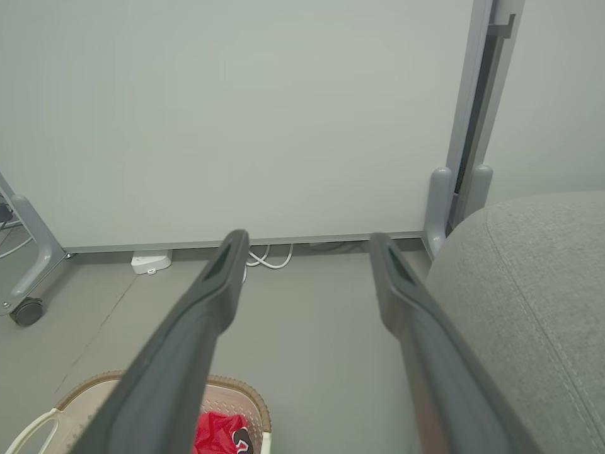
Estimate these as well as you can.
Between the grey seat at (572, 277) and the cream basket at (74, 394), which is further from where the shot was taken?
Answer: the cream basket
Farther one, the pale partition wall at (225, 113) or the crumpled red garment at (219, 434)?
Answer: the pale partition wall
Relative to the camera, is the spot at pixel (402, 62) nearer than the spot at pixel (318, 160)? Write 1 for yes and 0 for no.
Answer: 1
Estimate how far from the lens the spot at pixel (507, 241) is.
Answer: 293 millimetres
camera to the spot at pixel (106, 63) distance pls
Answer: 525 millimetres
